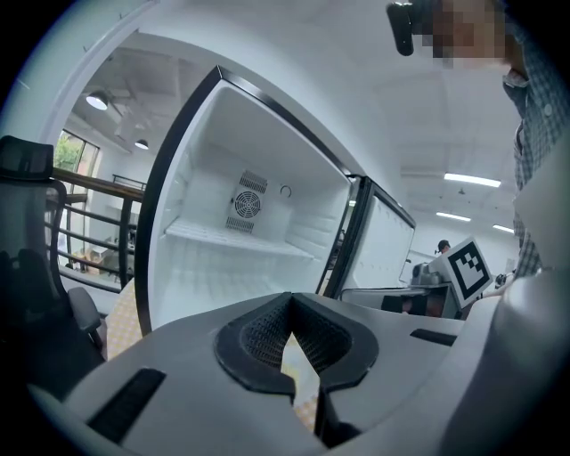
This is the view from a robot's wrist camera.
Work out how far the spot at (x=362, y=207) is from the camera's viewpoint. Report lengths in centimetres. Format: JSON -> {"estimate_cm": 33.1}
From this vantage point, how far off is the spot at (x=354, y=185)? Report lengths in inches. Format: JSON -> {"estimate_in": 13.8}
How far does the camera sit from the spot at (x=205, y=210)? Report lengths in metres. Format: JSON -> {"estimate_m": 0.336}
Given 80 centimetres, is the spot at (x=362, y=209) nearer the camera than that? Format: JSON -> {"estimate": true}
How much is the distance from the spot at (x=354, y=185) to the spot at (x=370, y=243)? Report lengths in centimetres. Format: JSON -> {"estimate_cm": 17.4}
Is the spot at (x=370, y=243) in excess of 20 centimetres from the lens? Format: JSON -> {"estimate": true}
